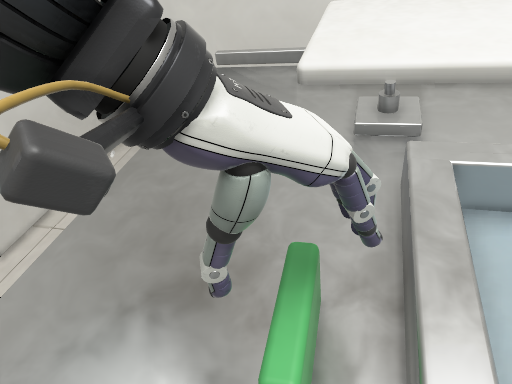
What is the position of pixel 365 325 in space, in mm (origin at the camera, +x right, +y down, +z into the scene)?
(109, 132, 373)

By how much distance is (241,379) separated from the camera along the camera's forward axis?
346 millimetres

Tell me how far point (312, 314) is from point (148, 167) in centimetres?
44.7

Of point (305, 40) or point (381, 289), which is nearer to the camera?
point (381, 289)

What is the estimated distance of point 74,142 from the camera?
0.11 meters

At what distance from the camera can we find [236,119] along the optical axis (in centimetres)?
17.8

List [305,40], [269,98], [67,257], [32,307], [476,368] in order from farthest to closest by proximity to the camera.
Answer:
[305,40]
[67,257]
[32,307]
[476,368]
[269,98]

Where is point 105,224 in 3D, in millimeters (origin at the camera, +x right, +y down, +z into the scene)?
(-220, 48, 549)

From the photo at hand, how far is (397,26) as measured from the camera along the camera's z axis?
3.137ft

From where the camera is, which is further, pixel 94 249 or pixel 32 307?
pixel 94 249

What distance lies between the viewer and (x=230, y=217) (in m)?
0.20

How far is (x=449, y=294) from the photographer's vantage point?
30.4 cm

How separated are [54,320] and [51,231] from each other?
1611 mm

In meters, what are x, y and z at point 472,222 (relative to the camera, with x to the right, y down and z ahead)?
(0.262, 0.037, 0.455)

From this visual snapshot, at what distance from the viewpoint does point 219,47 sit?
6.270ft

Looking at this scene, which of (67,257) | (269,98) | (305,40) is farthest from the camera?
(305,40)

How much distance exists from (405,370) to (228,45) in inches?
71.57

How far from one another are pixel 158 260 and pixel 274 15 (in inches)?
61.83

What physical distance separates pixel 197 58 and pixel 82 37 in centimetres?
4.7

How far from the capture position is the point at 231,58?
101.6cm

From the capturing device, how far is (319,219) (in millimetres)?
502

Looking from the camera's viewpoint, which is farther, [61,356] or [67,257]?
[67,257]

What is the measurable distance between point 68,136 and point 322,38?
0.95 m
